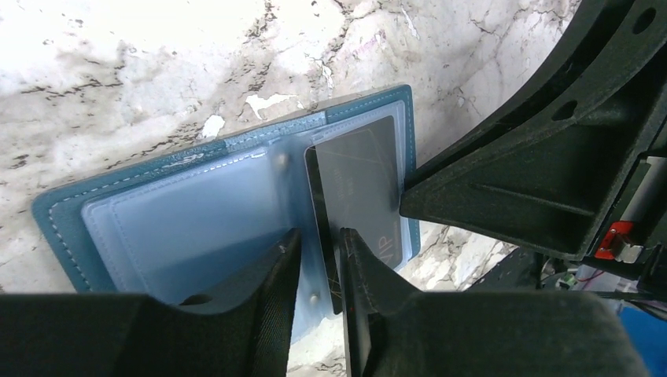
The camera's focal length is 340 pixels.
Tell me the distance from the viewpoint to the surface at (x=591, y=282). A rough figure will do. -> Close to 17 in.
please estimate depth for the surface at (x=451, y=246)
A rough figure will do. -> Close to 10 in.
Not the pixel distance, the real one: how far is the surface at (x=97, y=23) from the surface at (x=451, y=246)? A rough figure will do. -> Roughly 9 in.
